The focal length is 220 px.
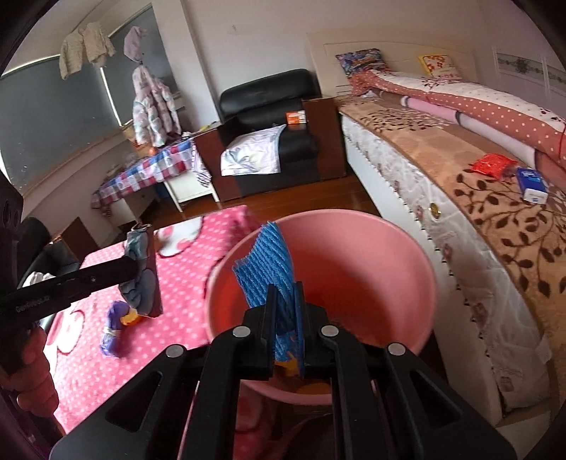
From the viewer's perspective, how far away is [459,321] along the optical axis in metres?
0.32

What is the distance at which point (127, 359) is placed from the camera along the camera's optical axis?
19.1cm

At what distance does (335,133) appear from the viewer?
3.832 feet

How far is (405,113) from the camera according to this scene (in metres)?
0.65

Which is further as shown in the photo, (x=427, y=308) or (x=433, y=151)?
(x=433, y=151)

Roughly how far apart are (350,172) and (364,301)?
3.999 feet

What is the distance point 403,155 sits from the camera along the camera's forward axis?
489 mm

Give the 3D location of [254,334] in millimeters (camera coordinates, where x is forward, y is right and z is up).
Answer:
(78, -11, -39)

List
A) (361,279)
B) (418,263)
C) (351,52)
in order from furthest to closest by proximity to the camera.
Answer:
(351,52) > (361,279) > (418,263)

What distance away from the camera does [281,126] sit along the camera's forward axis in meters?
1.36

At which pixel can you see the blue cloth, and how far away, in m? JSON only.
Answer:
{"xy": [269, 269], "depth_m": 0.136}

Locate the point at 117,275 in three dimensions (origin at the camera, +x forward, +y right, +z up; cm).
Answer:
(12.0, -11.9, -3.0)

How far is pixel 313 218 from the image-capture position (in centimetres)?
27.3

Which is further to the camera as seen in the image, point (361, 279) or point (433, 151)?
point (433, 151)

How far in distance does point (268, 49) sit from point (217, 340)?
2040 mm

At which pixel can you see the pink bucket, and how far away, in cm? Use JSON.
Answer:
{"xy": [400, 262], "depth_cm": 21.4}

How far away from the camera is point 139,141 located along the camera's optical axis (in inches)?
52.10

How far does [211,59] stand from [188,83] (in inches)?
11.49
